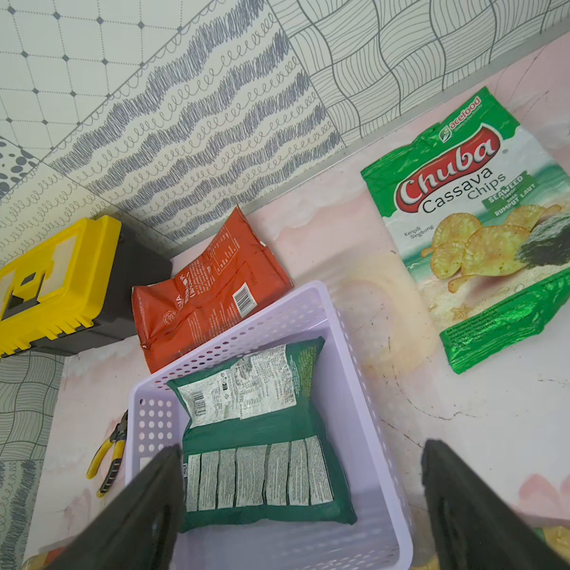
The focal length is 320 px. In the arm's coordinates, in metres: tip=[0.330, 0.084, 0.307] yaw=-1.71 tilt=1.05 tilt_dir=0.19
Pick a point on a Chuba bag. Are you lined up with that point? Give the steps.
Chuba bag: at (489, 232)
Where the gripper would land, going straight down: (446, 464)
Error right in the image: about 0.092 m
Error up in the image: about 0.214 m
Image right, in the arm's axes = (cos(yaw), sin(yaw)) = (cos(-1.71), sin(-1.71)) = (-0.139, -0.990)
Image up, in the arm's axes = (-sin(yaw), cos(yaw)) = (0.990, -0.139)
Move = error right * image right + error up * image up = 0.092 * (-0.139, -0.990) + 0.214 * (0.990, -0.139) = (0.199, -0.121) m
New position = tip + move = (0.330, 0.084) + (0.199, -0.121) = (0.529, -0.037) m
Distance to move = sqrt(0.199^2 + (-0.121)^2) = 0.233 m
Lined up (within 0.02 m)? 0.233 >= 0.02, so no
